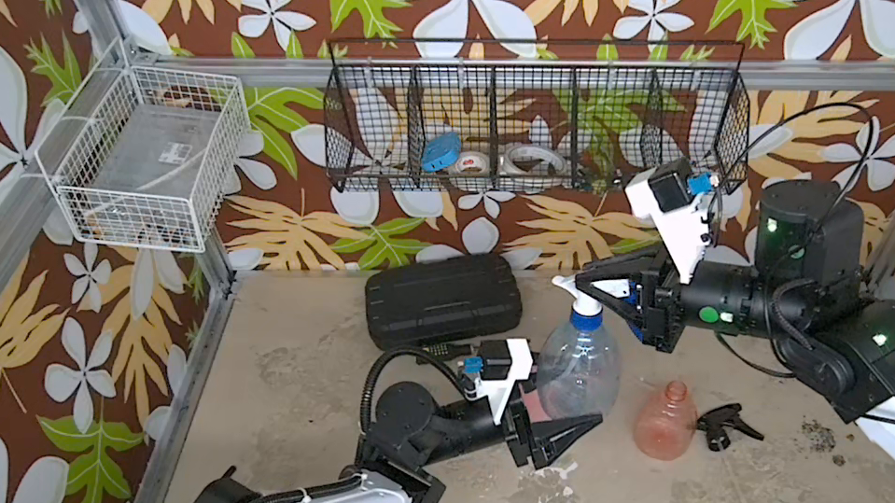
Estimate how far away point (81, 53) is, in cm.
88.3
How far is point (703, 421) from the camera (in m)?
1.03
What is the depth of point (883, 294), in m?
1.27
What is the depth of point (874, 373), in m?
0.46
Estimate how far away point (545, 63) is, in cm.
93.3
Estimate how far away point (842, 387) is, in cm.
47.5
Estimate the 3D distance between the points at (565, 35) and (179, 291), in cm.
74.2
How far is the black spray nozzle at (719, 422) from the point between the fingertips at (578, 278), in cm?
50.5
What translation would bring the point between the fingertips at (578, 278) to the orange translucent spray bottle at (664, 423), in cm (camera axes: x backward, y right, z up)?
-39.4, 16.6, -17.9
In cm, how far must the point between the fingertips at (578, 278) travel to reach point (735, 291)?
14.5
